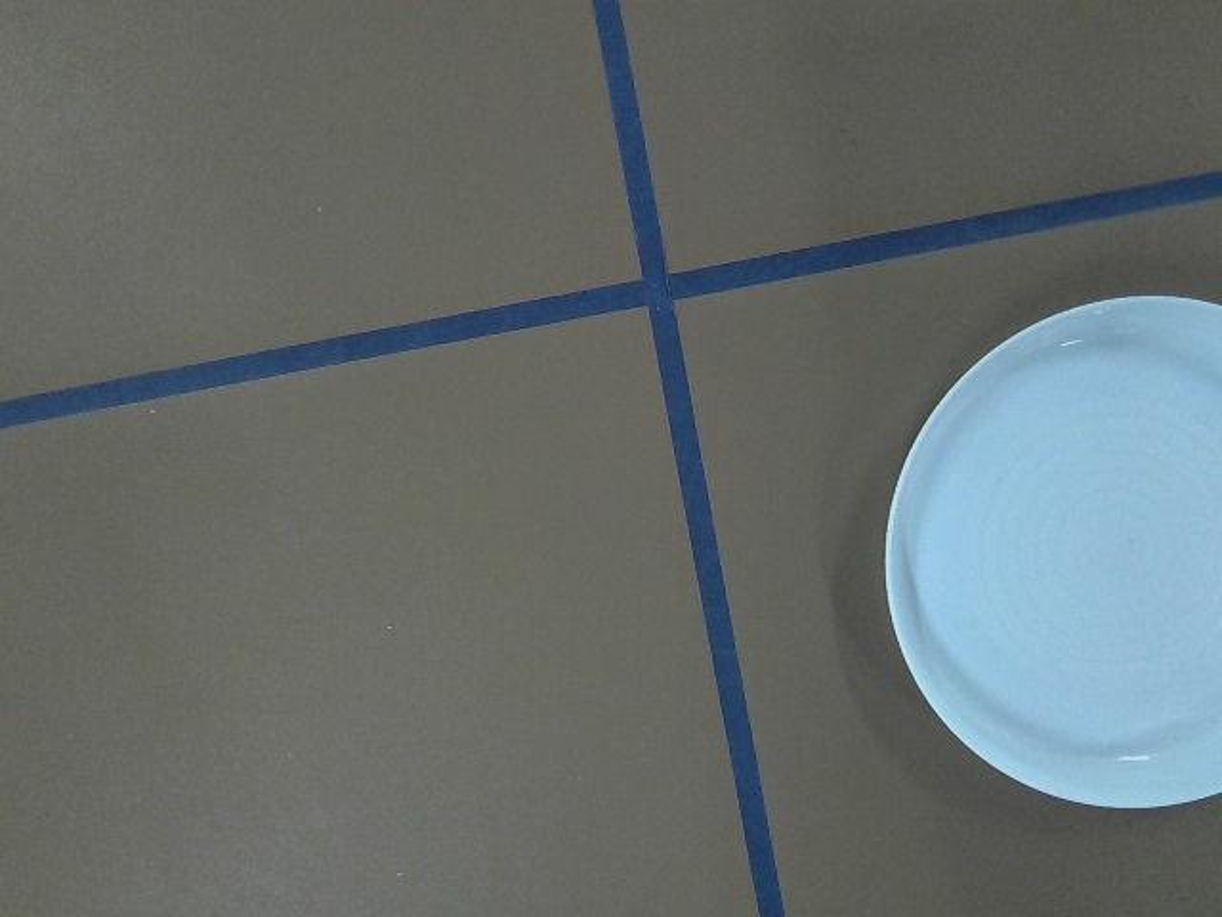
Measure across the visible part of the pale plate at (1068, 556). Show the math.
Real size ≈ 18.2 cm
Opposite edges: (1053, 316), (1053, 795)
Size in the image = 795 - 316 = 479 px
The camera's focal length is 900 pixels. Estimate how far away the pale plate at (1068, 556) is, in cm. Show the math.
Depth = focal length × real size / size in the image = 900 × 18.2 / 479 = 34.2 cm
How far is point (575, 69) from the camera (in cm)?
33.6
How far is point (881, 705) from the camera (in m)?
0.350
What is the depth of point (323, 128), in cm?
33.9
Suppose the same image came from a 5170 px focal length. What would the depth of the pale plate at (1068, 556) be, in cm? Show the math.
Depth = focal length × real size / size in the image = 5170 × 18.2 / 479 = 196.4 cm
